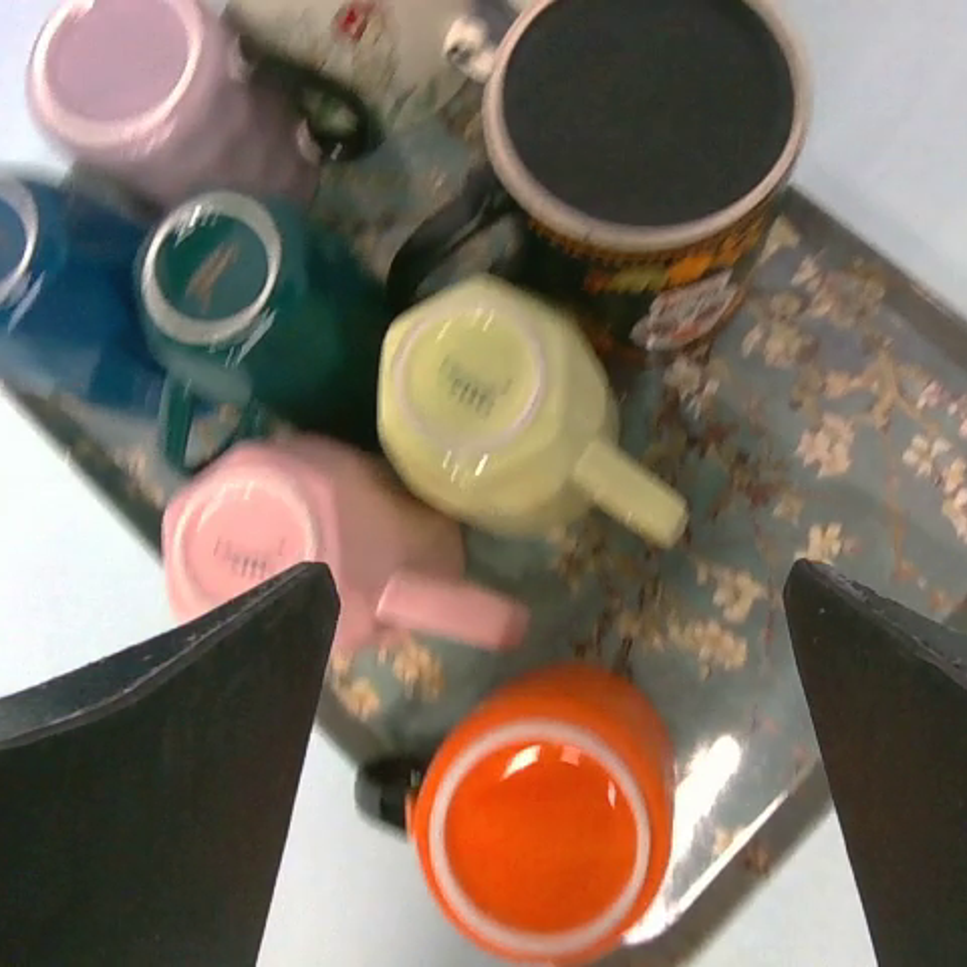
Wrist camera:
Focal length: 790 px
Which edge of the photo, left or right, is the blue mug located at <21, 260> farther from?
(1) left
(2) right
(2)

If the gripper moves left in the camera's view, relative to the blue mug located at <21, 260> is it heading away from it or toward it?
(1) toward it
(2) away from it
(1)

If the robot turns its camera a little to the right, does the floral-patterned metal tray located at <849, 432> move toward the middle of the view?
(1) yes
(2) no
(1)

Suppose the pink mug located at <142, 91> gets bumped leftward in the photo. Does that move it toward the centre?
(1) no
(2) yes
(1)

To get the handle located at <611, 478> sliding toward the pink mug located at <142, 91>, which side of it do I hit, left or right, camera view?
(1) right
(2) left
(1)

